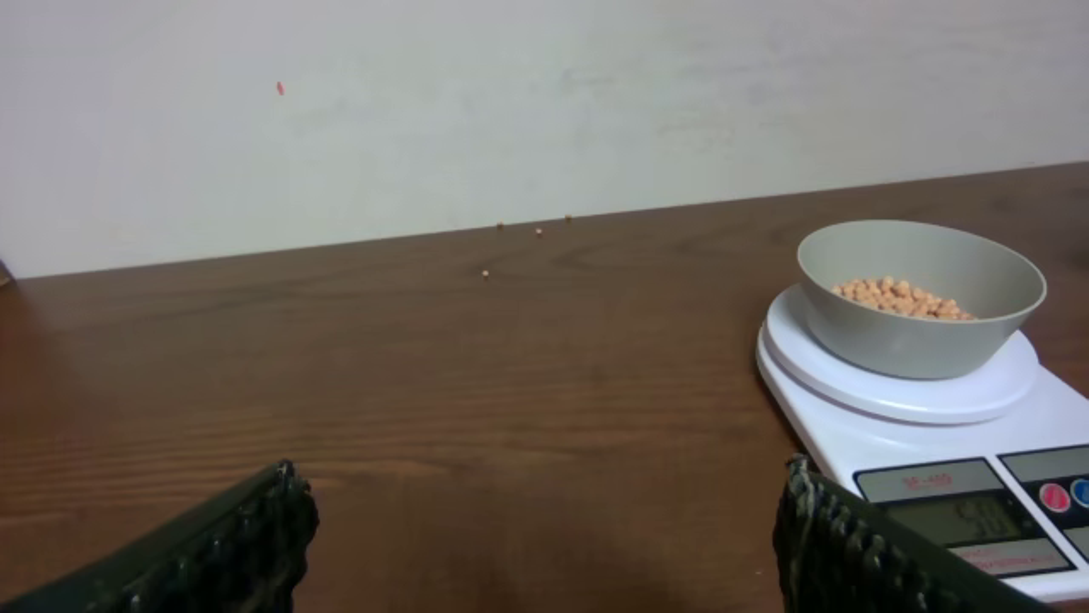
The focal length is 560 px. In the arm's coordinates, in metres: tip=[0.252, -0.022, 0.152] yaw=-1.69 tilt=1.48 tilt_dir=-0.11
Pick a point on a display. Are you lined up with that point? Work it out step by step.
Display: pixel (970, 518)
Spot straight below the gripper: below the image
Error right in the image ≈ 0.177 m
Error up in the image ≈ 0.097 m
Image right, in the arm's axes = (cos(yaw), sin(yaw)) = (cos(-1.69), sin(-1.69)) = (-0.119, -0.993)
Image up, in the arm's axes = (-sin(yaw), cos(yaw)) = (0.993, -0.119)
Move = error right × image right + error up × image up = 0.177 × (-0.119, -0.993) + 0.097 × (0.993, -0.119) = (0.075, -0.187) m
Goal = tip + move = (0.252, -0.022) + (0.075, -0.187) = (0.327, -0.209) m
Distance to move = √(0.075² + (-0.187)²) = 0.201 m
Lined up (within 0.02 m)? 0.201 ≥ 0.02, so no
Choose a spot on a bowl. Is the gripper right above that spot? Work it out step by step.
Bowl: pixel (958, 264)
Spot straight below the gripper: below the image
Error right in the image ≈ 0.240 m
Error up in the image ≈ 0.232 m
Image right, in the arm's axes = (cos(yaw), sin(yaw)) = (cos(-1.69), sin(-1.69)) = (-0.119, -0.993)
Image up, in the arm's axes = (-sin(yaw), cos(yaw)) = (0.993, -0.119)
Move = error right × image right + error up × image up = 0.240 × (-0.119, -0.993) + 0.232 × (0.993, -0.119) = (0.202, -0.266) m
Goal = tip + move = (0.252, -0.022) + (0.202, -0.266) = (0.454, -0.288) m
Distance to move = √(0.202² + (-0.266)²) = 0.334 m
Lined up (within 0.02 m)? 0.334 ≥ 0.02, so no
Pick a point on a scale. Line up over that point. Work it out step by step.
Scale: pixel (958, 450)
Spot straight below the gripper: below the image
Error right in the image ≈ 0.192 m
Error up in the image ≈ 0.131 m
Image right, in the arm's axes = (cos(yaw), sin(yaw)) = (cos(-1.69), sin(-1.69)) = (-0.119, -0.993)
Image up, in the arm's axes = (-sin(yaw), cos(yaw)) = (0.993, -0.119)
Move = error right × image right + error up × image up = 0.192 × (-0.119, -0.993) + 0.131 × (0.993, -0.119) = (0.107, -0.206) m
Goal = tip + move = (0.252, -0.022) + (0.107, -0.206) = (0.359, -0.228) m
Distance to move = √(0.107² + (-0.206)²) = 0.232 m
Lined up already (within 0.02 m)? 0.232 ≥ 0.02, so no
